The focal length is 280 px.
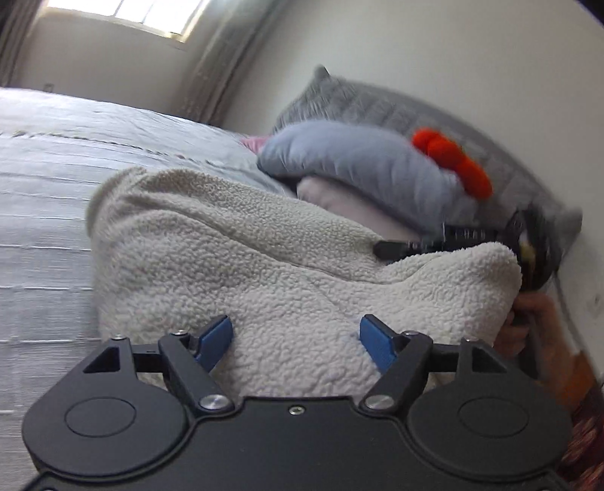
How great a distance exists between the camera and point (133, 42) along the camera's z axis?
4.524ft

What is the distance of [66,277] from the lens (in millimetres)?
218

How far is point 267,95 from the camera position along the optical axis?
1933 mm

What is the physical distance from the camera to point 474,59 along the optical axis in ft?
3.096

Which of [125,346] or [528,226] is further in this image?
[528,226]

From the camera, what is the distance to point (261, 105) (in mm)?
1972

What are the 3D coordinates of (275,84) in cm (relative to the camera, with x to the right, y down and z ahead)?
(-15.9, -132.7, 187.2)

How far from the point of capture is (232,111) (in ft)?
7.251

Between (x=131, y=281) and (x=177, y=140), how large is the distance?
0.913 metres

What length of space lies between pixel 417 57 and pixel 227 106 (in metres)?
1.666

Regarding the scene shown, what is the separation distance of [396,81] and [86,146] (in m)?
1.492

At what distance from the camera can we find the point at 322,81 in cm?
148.6

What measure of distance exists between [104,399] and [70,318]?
0.683 feet

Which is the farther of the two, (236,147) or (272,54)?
(272,54)

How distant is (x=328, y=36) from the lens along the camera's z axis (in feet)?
5.057

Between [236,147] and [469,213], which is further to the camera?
[236,147]

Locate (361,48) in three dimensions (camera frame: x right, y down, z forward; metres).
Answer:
(0.417, -1.323, 1.389)
